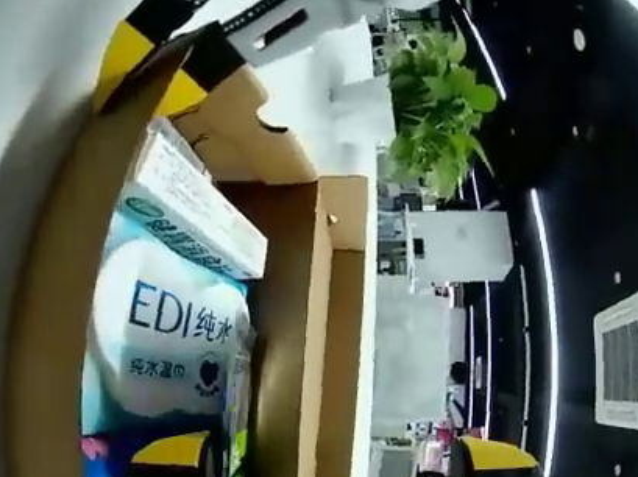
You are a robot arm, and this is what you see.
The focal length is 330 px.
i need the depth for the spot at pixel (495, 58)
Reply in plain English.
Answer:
I'd estimate 169.4 inches.
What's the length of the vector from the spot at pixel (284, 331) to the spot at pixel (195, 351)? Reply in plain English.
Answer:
Roughly 3.1 inches in a straight line.
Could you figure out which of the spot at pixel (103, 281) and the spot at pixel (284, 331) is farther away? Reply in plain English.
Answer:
I'd go with the spot at pixel (284, 331).
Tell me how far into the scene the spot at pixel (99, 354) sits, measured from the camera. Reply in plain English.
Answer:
Estimated at 3.9 inches.
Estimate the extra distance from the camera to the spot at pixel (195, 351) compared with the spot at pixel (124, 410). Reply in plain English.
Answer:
Around 1.6 inches, I think.
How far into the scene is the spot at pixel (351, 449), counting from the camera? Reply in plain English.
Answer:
The depth is 12.0 inches.
